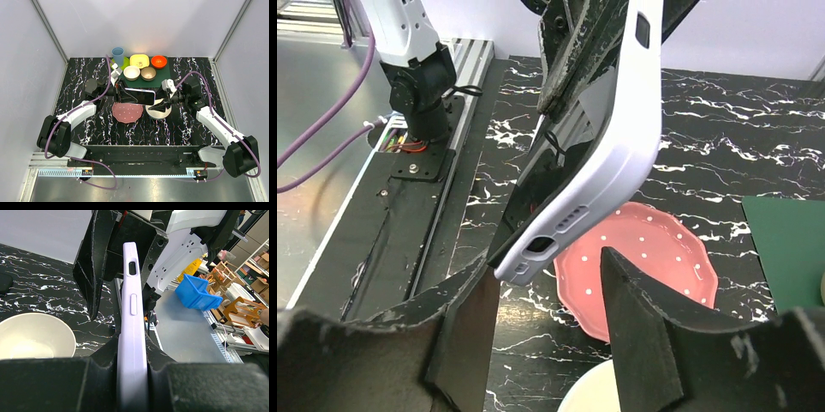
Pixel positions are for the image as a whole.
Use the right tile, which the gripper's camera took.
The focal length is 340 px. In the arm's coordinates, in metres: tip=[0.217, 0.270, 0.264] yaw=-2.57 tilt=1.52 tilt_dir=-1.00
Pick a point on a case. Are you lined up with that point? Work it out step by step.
Case: at (619, 146)
Spot straight below the gripper: (535, 373)
Error right in the picture ≈ 0.008 m
Error up in the picture ≈ -0.029 m (measured parallel to the ground, though from here the point appears above the landing spot)
Picture right, in the arm's axes = (cos(yaw), sin(yaw)) = (cos(-2.57), sin(-2.57)) = (-0.841, -0.541)
Picture up, in the arm's axes = (-sin(yaw), cos(yaw)) = (0.541, -0.841)
Move = error right · picture right + error up · picture up = 0.008 · (-0.841, -0.541) + (-0.029) · (0.541, -0.841) = (-0.022, 0.020) m
Target = tip + move = (0.217, 0.270) + (-0.022, 0.020) = (0.195, 0.290) m
Distance to move = √((-0.022)² + 0.020²) = 0.030 m
Lined up (within 0.02 m)? 0.030 ≥ 0.02, so no
